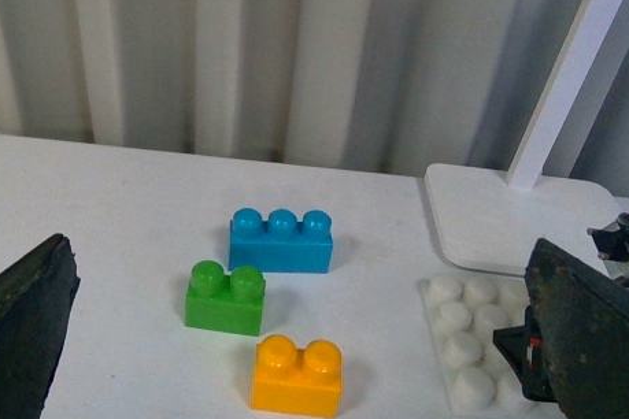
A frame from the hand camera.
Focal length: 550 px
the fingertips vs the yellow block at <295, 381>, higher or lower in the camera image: higher
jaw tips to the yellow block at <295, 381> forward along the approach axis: 17.1 cm
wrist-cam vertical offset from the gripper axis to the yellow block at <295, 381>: 26.3 cm down
